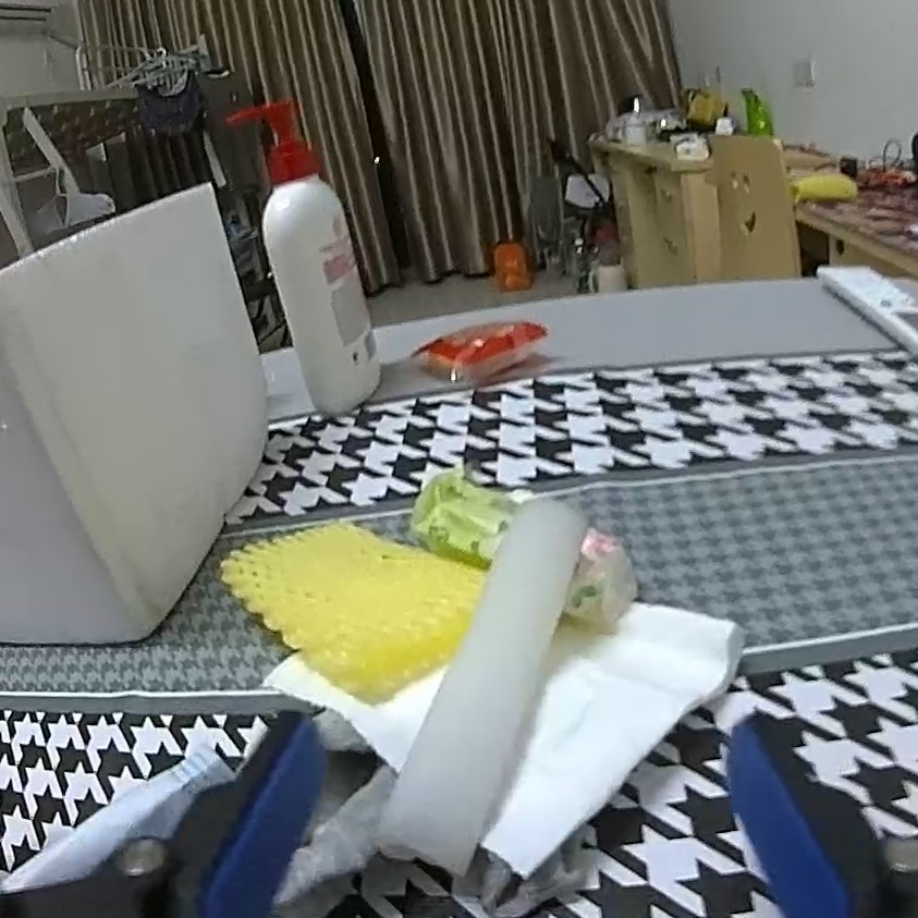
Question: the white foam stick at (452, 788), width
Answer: 2.4 centimetres.

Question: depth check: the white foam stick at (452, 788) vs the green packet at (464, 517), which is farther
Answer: The green packet.

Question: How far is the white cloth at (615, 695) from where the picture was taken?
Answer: 17.5 centimetres.

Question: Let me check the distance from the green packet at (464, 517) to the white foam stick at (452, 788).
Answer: 9.5 centimetres.

